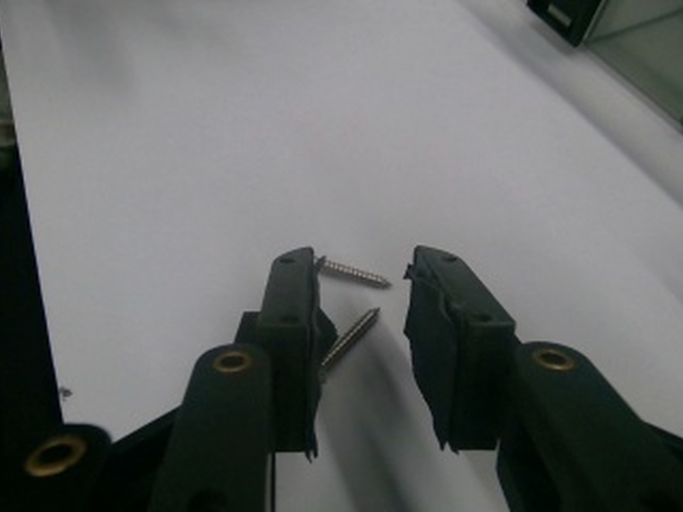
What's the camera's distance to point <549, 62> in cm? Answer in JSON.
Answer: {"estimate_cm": 17.1}
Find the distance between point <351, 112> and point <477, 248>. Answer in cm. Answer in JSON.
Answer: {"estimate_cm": 6.5}
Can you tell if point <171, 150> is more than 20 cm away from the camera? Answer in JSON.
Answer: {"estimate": false}
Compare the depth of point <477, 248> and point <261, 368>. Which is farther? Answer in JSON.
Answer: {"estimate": "point <477, 248>"}
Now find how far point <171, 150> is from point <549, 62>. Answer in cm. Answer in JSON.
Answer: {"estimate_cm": 13.8}
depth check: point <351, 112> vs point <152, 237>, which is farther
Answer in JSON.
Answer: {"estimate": "point <351, 112>"}
